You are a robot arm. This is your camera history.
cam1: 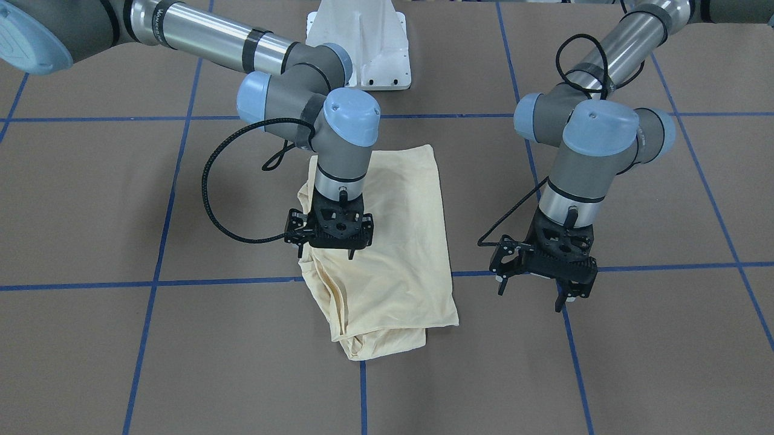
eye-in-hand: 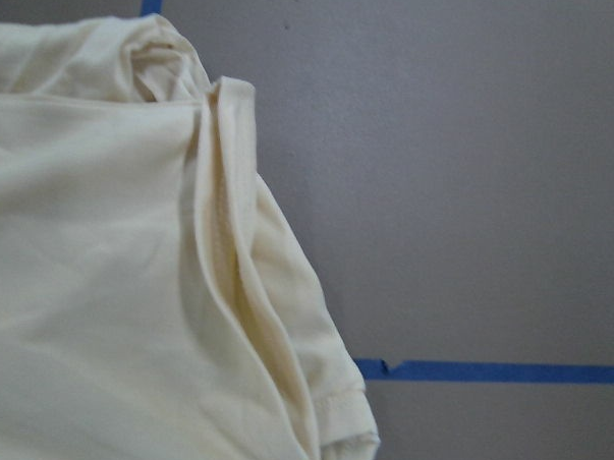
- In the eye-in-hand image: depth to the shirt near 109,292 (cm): 19.7
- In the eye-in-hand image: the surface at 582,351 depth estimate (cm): 25.2
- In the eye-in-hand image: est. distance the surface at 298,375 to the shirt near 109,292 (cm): 8.8
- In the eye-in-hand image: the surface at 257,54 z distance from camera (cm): 26.2
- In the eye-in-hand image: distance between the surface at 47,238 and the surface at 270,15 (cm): 17.0
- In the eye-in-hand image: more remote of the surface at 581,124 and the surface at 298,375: surface at 581,124
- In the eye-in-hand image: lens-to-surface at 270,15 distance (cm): 27.1
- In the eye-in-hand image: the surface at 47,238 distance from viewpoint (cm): 20.0
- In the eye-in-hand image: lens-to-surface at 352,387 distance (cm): 21.0
